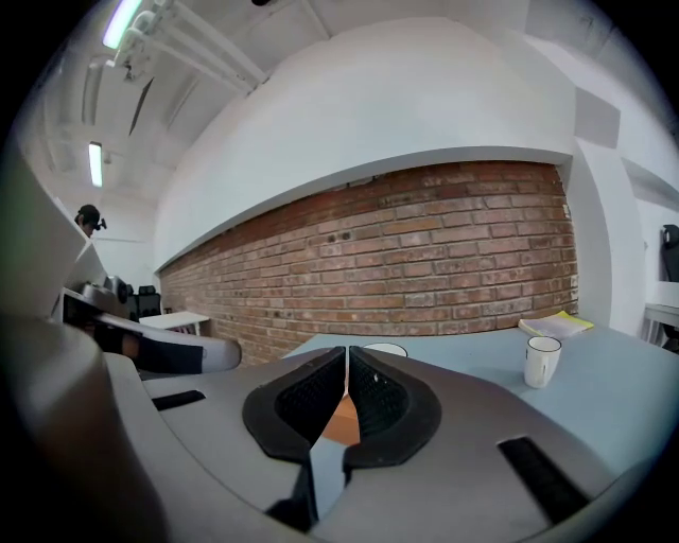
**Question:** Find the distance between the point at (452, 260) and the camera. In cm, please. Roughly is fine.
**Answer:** around 53cm

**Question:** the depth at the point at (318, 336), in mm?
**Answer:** around 699mm

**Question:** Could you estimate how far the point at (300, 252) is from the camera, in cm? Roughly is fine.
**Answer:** around 78cm

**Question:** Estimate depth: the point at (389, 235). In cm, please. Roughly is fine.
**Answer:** around 62cm

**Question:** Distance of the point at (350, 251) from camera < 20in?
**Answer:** no

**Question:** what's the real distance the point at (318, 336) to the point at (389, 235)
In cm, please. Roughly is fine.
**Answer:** around 54cm

